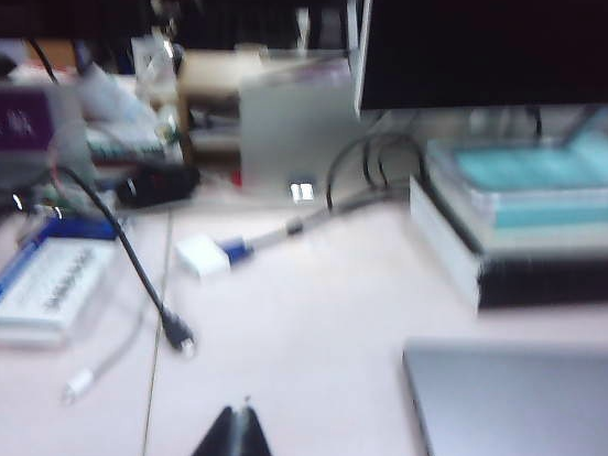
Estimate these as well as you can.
Is the tool tip left of the laptop at column 513, row 415? True or false? Answer: True.
How far ahead of the fingertips is the laptop at column 513, row 415, measured along the gripper's pointing direction? Answer: 8.1 inches.
